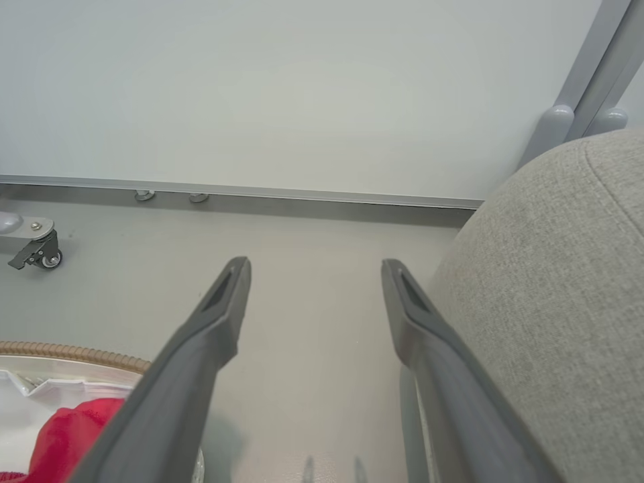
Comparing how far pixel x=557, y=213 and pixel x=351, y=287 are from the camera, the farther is pixel x=351, y=287.
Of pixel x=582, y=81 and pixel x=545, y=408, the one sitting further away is pixel x=582, y=81.
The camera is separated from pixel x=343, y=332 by 45.2cm.
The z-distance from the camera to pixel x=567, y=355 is 13.8cm.
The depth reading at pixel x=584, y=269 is 14.6cm.
